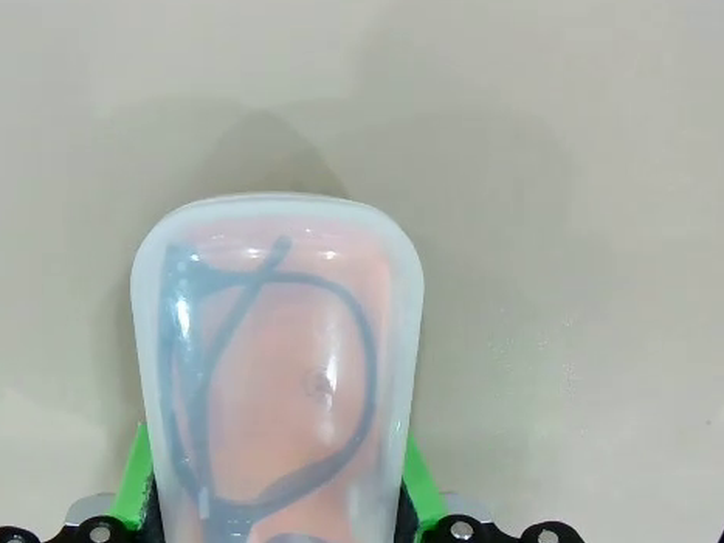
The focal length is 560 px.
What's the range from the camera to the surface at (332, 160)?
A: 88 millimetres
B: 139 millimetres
B
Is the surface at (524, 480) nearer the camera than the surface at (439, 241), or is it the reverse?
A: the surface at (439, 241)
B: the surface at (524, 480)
A
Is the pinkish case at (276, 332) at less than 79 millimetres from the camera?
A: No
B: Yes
A
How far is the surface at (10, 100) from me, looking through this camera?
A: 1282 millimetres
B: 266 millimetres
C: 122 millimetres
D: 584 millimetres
C
